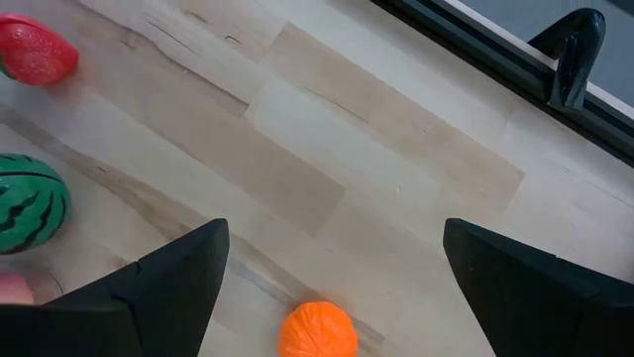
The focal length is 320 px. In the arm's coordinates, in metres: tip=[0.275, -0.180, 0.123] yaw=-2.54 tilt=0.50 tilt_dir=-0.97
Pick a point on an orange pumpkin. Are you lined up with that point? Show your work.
Orange pumpkin: at (318, 335)
Spot straight below the gripper: (330, 226)
Gap right in the image ≈ -0.009 m
Gap up in the image ≈ -0.066 m
Image right, in the arm's axes = (cos(yaw), sin(yaw)) = (cos(-2.54), sin(-2.54)) = (-0.824, -0.566)
Image up, in the arm's axes = (-sin(yaw), cos(yaw)) = (0.566, -0.824)
Move = gap right × image right + gap up × image up = -0.009 × (-0.824, -0.566) + (-0.066) × (0.566, -0.824) = (-0.030, 0.059) m
Target = tip + move = (0.275, -0.180) + (-0.030, 0.059) = (0.245, -0.121) m
Length of the move = √((-0.030)² + 0.059²) = 0.066 m
Lined up (within 0.02 m)? 0.066 ≥ 0.02, so no
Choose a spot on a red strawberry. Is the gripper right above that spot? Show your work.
Red strawberry: at (38, 56)
Spot straight below the gripper: (330, 226)
Gap right in the image ≈ -0.200 m
Gap up in the image ≈ 0.114 m
Image right, in the arm's axes = (cos(yaw), sin(yaw)) = (cos(-2.54), sin(-2.54)) = (-0.824, -0.566)
Image up, in the arm's axes = (-sin(yaw), cos(yaw)) = (0.566, -0.824)
Move = gap right × image right + gap up × image up = -0.200 × (-0.824, -0.566) + 0.114 × (0.566, -0.824) = (0.229, 0.019) m
Target = tip + move = (0.275, -0.180) + (0.229, 0.019) = (0.504, -0.161) m
Length of the move = √(0.229² + 0.019²) = 0.230 m
Lined up (within 0.02 m)? 0.230 ≥ 0.02, so no
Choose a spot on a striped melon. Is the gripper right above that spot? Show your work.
Striped melon: at (34, 191)
Spot straight below the gripper: (330, 226)
Gap right in the image ≈ -0.187 m
Gap up in the image ≈ 0.021 m
Image right, in the arm's axes = (cos(yaw), sin(yaw)) = (cos(-2.54), sin(-2.54)) = (-0.824, -0.566)
Image up, in the arm's axes = (-sin(yaw), cos(yaw)) = (0.566, -0.824)
Move = gap right × image right + gap up × image up = -0.187 × (-0.824, -0.566) + 0.021 × (0.566, -0.824) = (0.166, 0.089) m
Target = tip + move = (0.275, -0.180) + (0.166, 0.089) = (0.441, -0.091) m
Length of the move = √(0.166² + 0.089²) = 0.188 m
Lined up (within 0.02 m)? 0.188 ≥ 0.02, so no
